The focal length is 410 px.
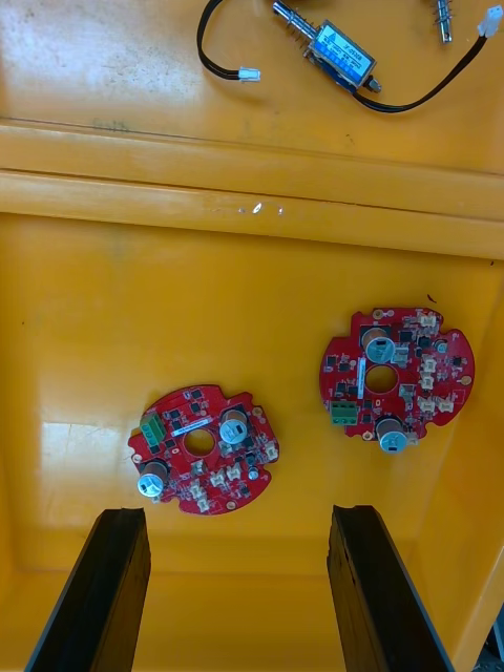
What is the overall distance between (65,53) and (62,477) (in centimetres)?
24.9

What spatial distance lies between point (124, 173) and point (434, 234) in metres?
0.121

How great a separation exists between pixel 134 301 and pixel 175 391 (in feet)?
0.200

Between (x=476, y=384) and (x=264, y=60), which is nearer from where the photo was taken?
(x=264, y=60)

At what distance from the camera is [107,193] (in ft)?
0.501

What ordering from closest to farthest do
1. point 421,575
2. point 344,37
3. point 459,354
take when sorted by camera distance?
point 344,37 < point 459,354 < point 421,575

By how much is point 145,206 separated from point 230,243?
0.249 ft

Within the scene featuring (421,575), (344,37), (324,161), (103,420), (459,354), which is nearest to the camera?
(324,161)

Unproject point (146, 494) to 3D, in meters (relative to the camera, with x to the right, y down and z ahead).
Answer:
(-0.060, 0.106, 0.258)

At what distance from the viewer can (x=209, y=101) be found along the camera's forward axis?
0.657 ft

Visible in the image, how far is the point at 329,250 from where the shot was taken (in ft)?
0.751

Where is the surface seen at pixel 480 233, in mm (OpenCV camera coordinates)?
(95, -37, 164)

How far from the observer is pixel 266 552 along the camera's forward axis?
1.023 ft

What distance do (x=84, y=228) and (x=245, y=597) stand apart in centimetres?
28.6

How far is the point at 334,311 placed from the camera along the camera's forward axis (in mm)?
242

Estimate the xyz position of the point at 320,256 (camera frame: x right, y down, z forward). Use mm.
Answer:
(44, -38, 230)

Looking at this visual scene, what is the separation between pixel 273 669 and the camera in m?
0.275

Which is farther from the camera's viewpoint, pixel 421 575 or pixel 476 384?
pixel 421 575

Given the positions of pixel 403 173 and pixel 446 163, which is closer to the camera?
pixel 403 173

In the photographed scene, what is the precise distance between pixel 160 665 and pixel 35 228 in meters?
0.288

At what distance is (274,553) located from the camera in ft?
1.026

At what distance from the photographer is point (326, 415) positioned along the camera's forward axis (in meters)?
0.268

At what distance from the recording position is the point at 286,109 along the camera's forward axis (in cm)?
20.3
